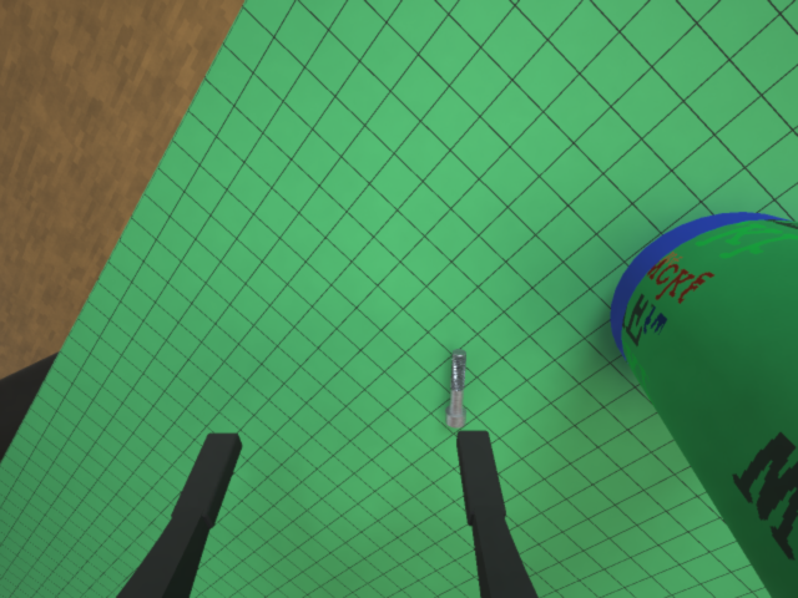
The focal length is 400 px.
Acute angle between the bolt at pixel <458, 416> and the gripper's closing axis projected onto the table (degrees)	90
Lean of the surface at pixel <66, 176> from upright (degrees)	90
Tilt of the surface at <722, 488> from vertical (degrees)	1
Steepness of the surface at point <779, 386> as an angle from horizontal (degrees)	90
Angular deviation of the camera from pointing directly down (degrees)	24
